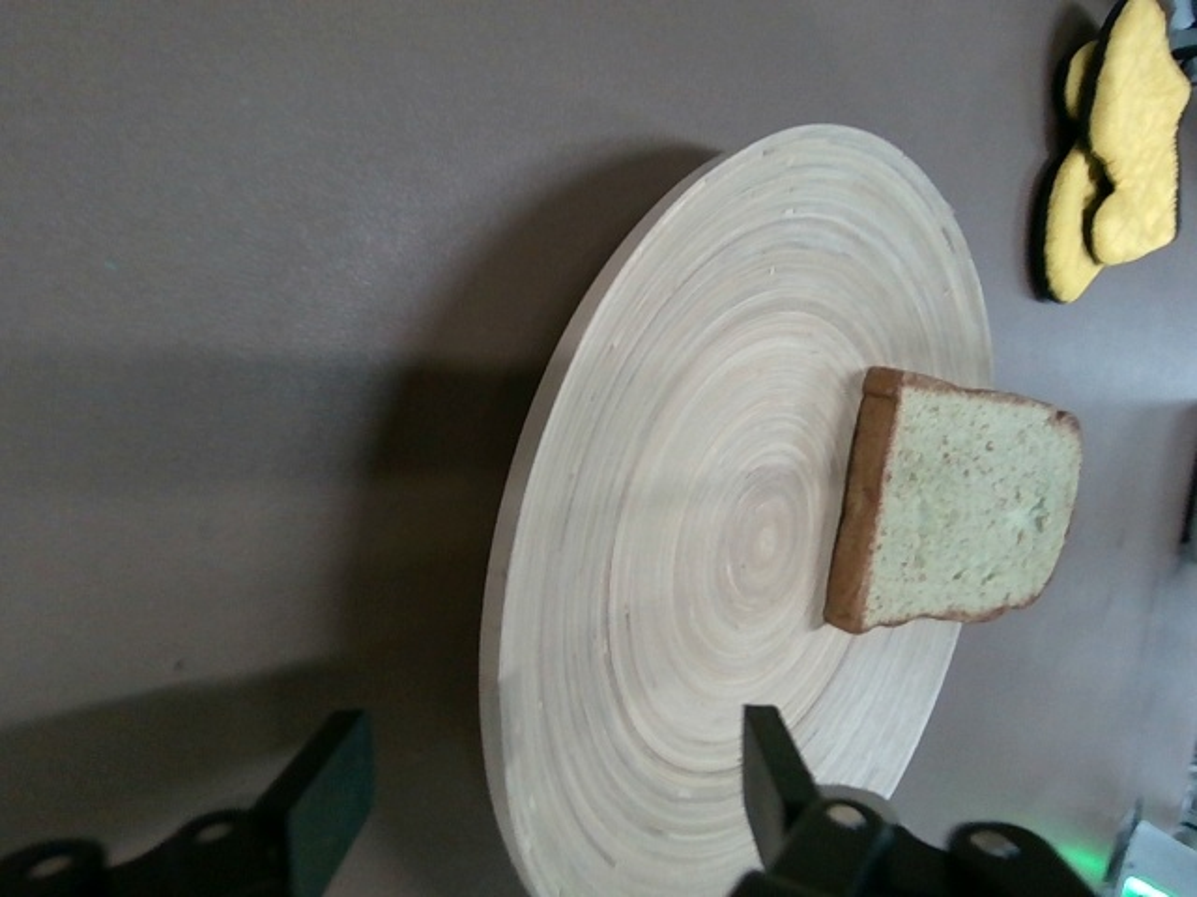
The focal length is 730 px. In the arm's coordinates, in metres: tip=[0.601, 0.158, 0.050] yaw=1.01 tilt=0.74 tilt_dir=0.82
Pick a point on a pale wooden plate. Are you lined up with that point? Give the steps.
Pale wooden plate: pixel (670, 512)
Spot straight below the gripper: (510, 698)
Gap right in the picture ≈ 0.084 m
Gap up in the picture ≈ 0.024 m
Picture right, in the arm's axes = (cos(yaw), sin(yaw)) = (cos(1.01), sin(1.01)) = (0.532, 0.847)
Picture up, in the arm's axes = (-sin(yaw), cos(yaw)) = (-0.847, 0.532)
Move = gap right × picture right + gap up × picture up = 0.084 × (0.532, 0.847) + 0.024 × (-0.847, 0.532) = (0.024, 0.084) m
Goal = tip + move = (0.601, 0.158) + (0.024, 0.084) = (0.625, 0.242) m
Length of the move = √(0.024² + 0.084²) = 0.087 m
Lined up (within 0.02 m)? 0.087 ≥ 0.02, so no
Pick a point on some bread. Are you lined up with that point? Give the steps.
Bread: pixel (962, 475)
Spot straight below the gripper: (510, 698)
Gap right in the picture ≈ 0.241 m
Gap up in the picture ≈ 0.015 m
Picture right, in the arm's axes = (cos(yaw), sin(yaw)) = (cos(1.01), sin(1.01)) = (0.532, 0.847)
Picture up, in the arm's axes = (-sin(yaw), cos(yaw)) = (-0.847, 0.532)
Move = gap right × picture right + gap up × picture up = 0.241 × (0.532, 0.847) + 0.015 × (-0.847, 0.532) = (0.116, 0.212) m
Goal = tip + move = (0.601, 0.158) + (0.116, 0.212) = (0.717, 0.370) m
Length of the move = √(0.116² + 0.212²) = 0.242 m
Lined up (within 0.02 m)? 0.242 ≥ 0.02, so no
